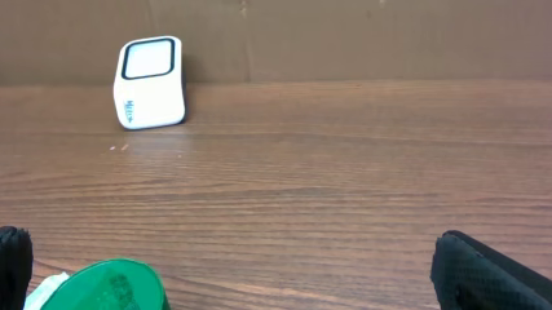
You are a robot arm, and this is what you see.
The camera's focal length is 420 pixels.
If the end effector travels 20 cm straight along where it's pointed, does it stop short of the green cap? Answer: No.
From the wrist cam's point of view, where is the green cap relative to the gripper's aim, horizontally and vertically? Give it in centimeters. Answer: 6.5 left, then 11.4 down
